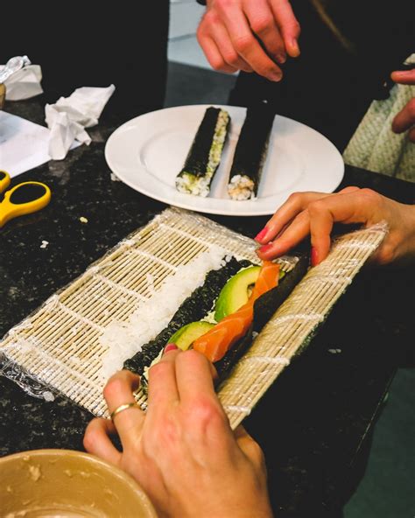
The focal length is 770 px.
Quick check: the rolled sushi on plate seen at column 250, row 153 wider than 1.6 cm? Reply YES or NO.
YES
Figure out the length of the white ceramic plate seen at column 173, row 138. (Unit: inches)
around 10.8 in
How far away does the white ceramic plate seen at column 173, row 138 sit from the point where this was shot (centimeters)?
around 92.2 cm
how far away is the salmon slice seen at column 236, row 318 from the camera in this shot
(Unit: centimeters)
around 60.6 cm
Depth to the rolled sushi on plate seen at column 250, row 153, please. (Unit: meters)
around 0.869 m
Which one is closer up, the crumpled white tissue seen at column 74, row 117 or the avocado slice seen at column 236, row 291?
the avocado slice
